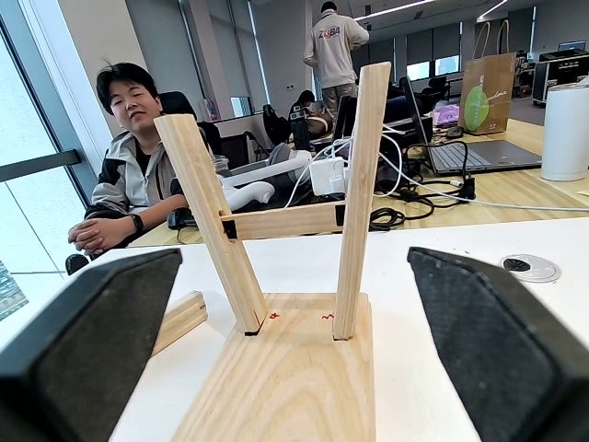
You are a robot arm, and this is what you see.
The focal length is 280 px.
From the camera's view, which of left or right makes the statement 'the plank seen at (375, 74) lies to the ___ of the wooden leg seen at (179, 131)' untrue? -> Left
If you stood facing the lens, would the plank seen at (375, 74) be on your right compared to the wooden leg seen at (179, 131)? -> No
